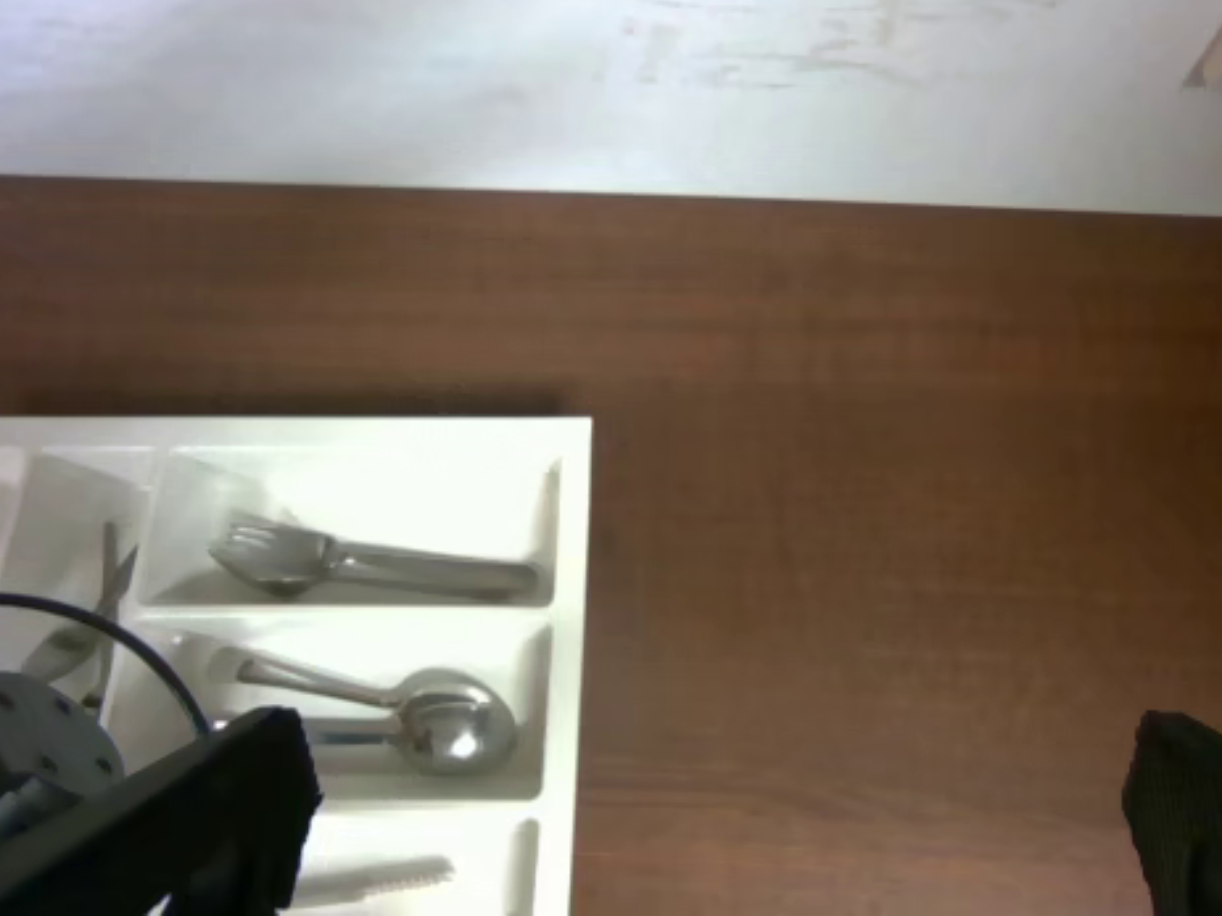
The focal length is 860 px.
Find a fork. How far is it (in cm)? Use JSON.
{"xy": [286, 558], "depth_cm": 53.3}
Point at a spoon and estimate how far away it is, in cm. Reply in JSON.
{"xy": [450, 727], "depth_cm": 49.8}
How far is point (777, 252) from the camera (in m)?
0.63
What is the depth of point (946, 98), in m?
0.55
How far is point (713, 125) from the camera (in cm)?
57.7
